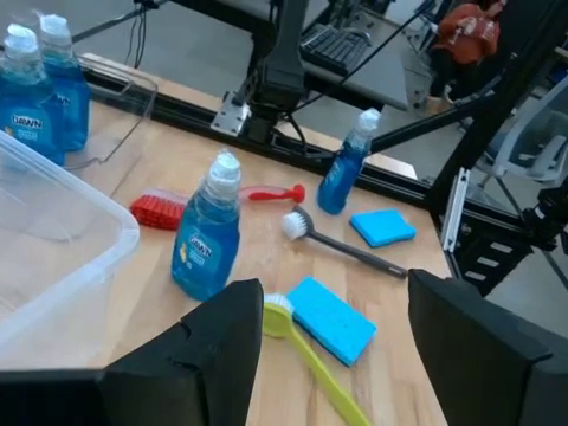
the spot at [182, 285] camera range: 0.418m
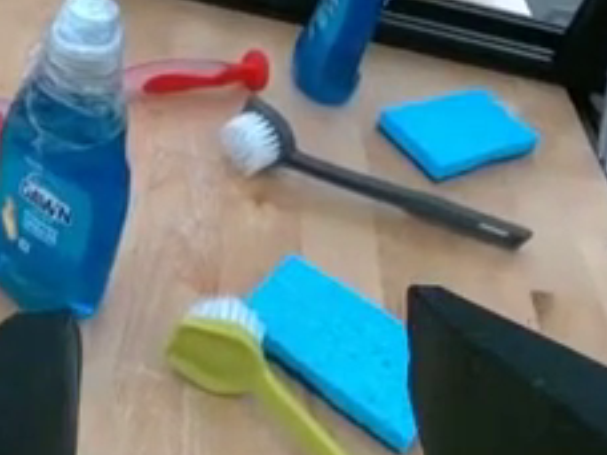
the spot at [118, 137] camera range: 0.356m
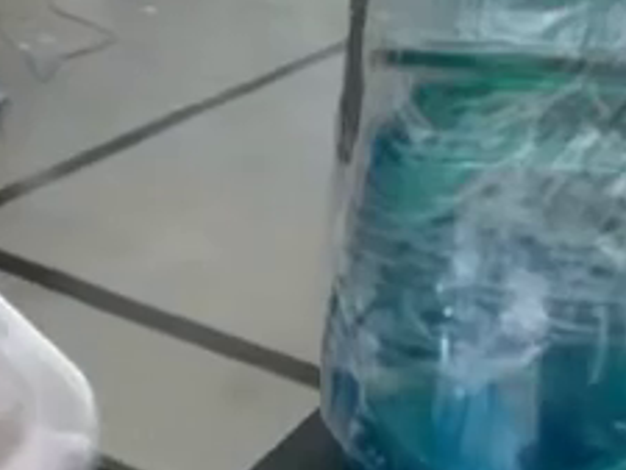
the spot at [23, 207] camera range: 2.366m
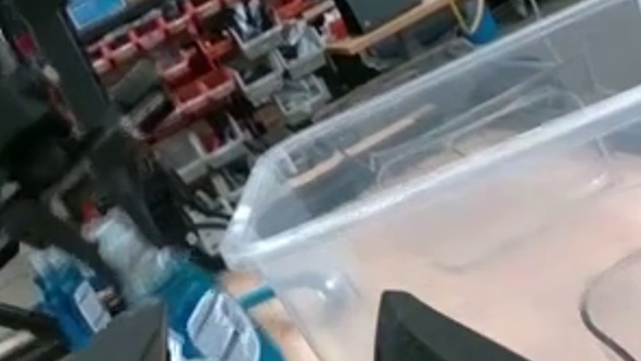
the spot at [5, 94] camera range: 0.420m
